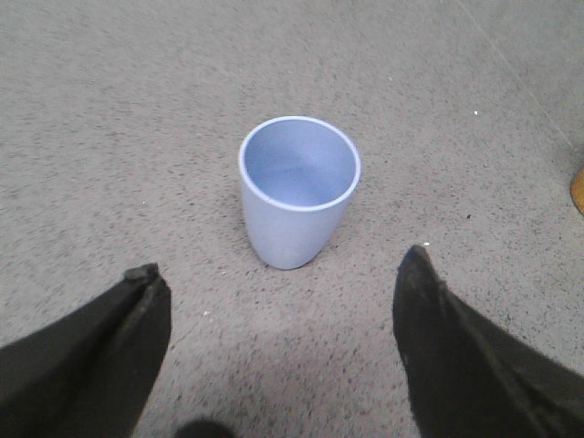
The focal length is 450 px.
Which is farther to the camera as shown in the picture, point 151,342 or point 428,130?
point 428,130

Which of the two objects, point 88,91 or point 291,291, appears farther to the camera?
point 88,91

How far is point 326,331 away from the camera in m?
0.331

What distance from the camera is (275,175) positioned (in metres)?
0.345

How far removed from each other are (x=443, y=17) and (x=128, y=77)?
1.340 ft

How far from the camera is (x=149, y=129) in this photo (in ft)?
1.407

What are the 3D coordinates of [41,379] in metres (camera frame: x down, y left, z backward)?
(0.026, 0.036, -0.064)

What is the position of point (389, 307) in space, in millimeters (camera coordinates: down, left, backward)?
(84, -75, -347)

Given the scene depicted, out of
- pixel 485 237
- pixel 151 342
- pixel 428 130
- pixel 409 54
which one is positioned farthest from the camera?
pixel 409 54

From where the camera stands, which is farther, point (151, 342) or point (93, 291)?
point (93, 291)

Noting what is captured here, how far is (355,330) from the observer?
33.3 cm

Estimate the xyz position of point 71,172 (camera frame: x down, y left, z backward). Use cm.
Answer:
(-2.3, 19.2, -39.0)

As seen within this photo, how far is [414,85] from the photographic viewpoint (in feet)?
1.667

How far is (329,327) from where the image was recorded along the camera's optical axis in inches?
13.12

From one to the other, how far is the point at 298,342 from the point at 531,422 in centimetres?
27.1

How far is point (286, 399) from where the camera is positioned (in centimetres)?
30.2

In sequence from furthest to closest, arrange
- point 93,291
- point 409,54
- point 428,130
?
point 409,54 → point 428,130 → point 93,291

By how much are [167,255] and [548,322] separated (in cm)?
30.4

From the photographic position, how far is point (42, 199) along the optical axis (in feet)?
1.220

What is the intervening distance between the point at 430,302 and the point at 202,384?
0.804 feet

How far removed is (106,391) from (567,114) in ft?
1.828

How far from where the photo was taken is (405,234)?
388mm

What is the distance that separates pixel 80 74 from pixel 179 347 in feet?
1.009
